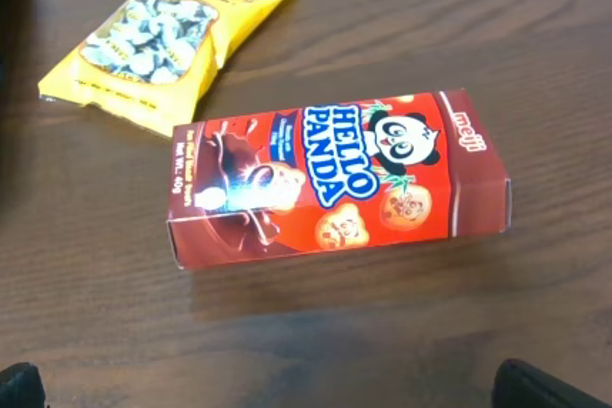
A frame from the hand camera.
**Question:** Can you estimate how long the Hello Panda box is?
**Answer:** 5.4 inches

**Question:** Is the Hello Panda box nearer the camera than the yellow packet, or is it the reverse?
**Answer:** the Hello Panda box

